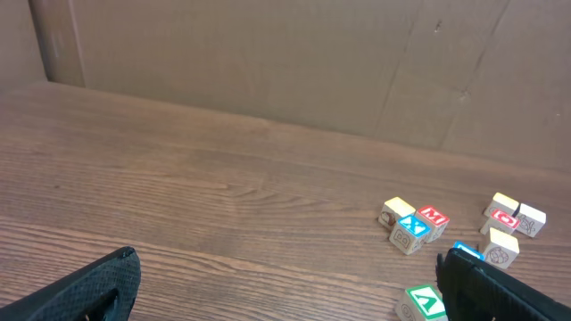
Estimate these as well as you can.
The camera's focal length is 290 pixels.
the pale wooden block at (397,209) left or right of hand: Right
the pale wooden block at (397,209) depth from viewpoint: 362 mm
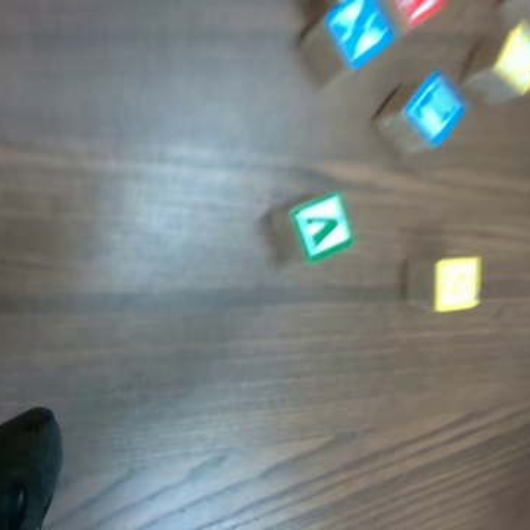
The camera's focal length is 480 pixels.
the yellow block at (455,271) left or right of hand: Right
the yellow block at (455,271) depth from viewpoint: 274 mm
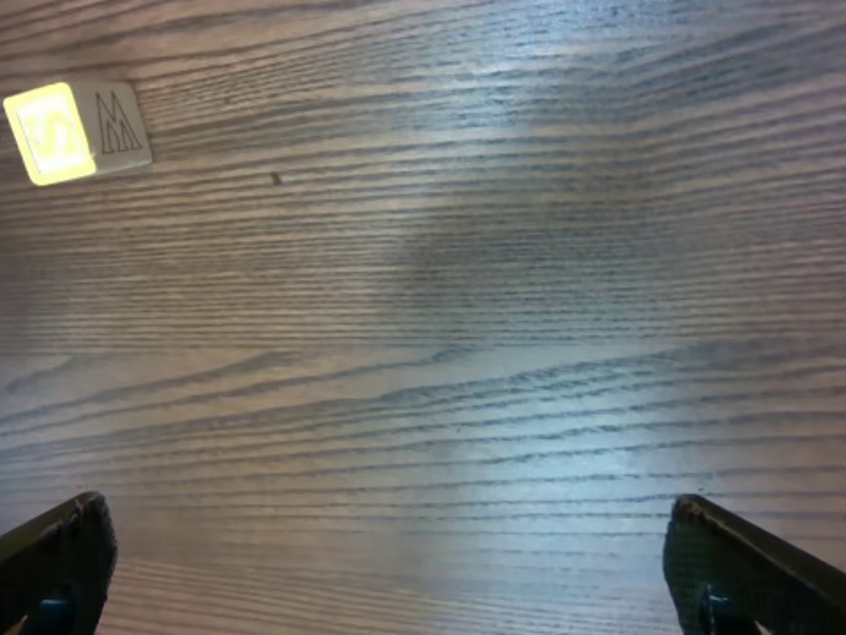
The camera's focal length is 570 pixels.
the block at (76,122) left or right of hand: Left
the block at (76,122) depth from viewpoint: 186 mm
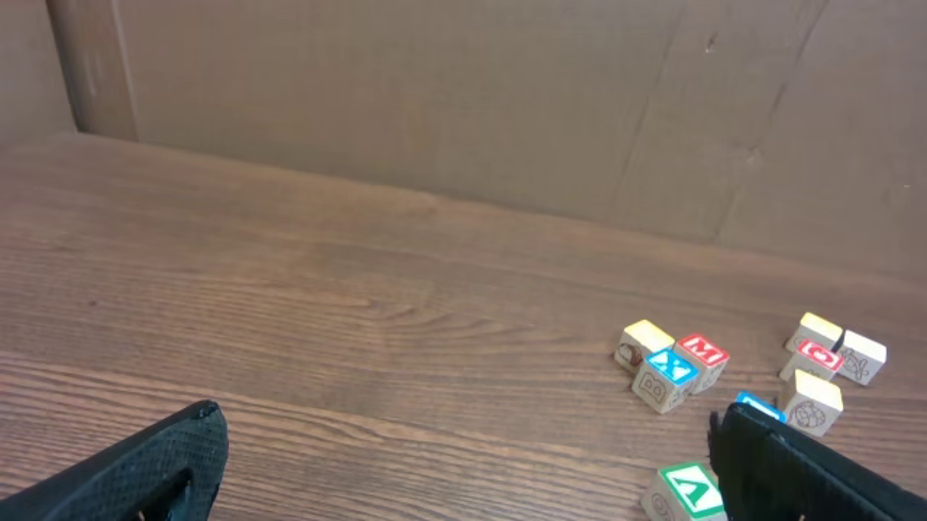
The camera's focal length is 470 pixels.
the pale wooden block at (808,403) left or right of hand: Right
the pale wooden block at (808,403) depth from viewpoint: 336 mm
